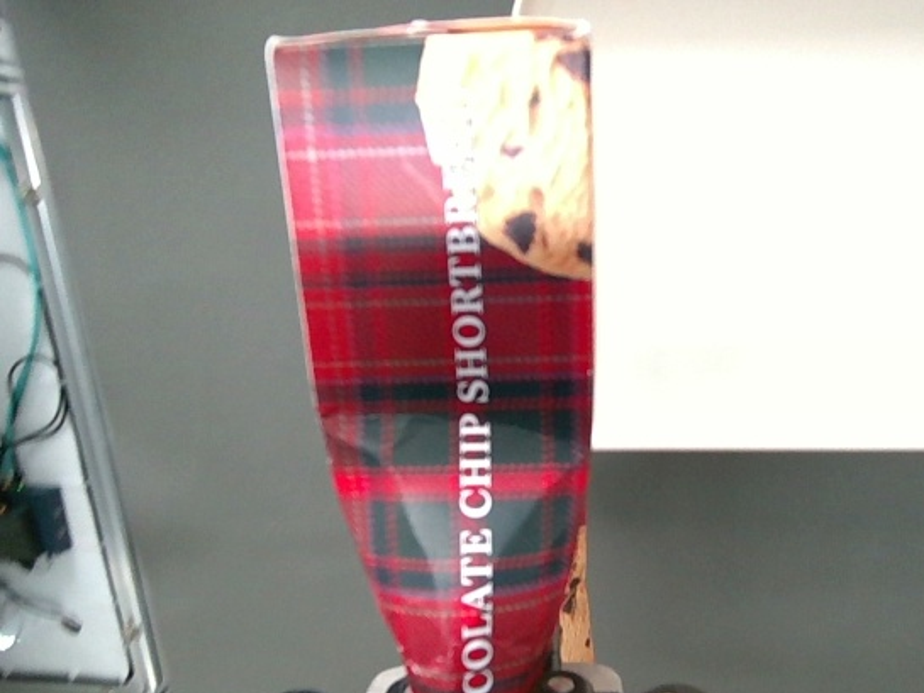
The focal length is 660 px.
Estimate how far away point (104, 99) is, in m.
0.413
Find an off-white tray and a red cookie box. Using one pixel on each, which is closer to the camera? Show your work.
Off-white tray: at (831, 222), depth ≈ 37.8 cm
Red cookie box: at (446, 390), depth ≈ 8.9 cm
Comparison: 8.9 < 37.8
Answer: red cookie box
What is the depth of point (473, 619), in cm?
9.1
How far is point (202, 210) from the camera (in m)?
0.424
